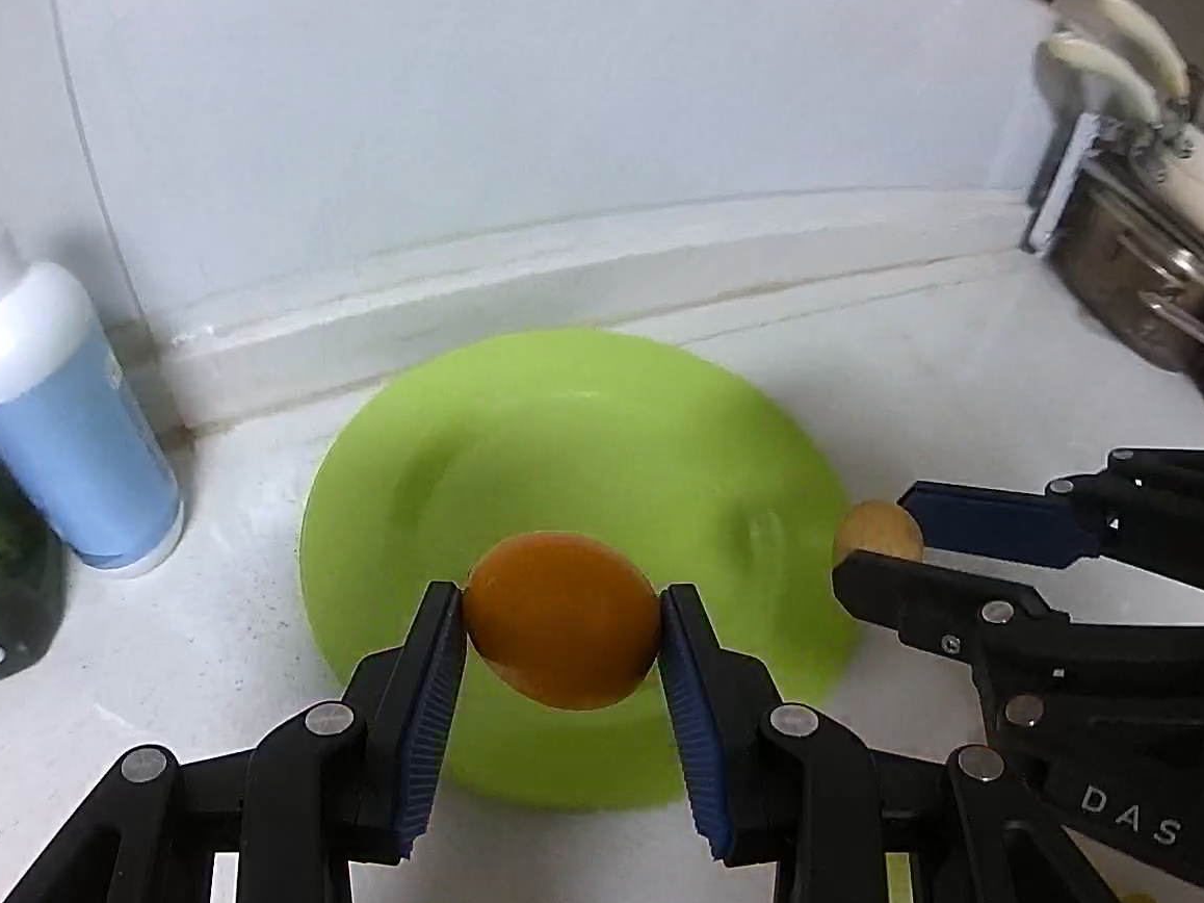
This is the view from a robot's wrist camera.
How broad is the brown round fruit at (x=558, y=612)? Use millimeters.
Best guess: 36mm.
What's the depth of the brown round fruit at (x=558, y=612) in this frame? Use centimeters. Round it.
Maybe 10cm.
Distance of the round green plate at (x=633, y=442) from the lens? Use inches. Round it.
Its depth is about 11in.
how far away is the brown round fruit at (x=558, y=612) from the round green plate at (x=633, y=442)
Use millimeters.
I get 185mm.
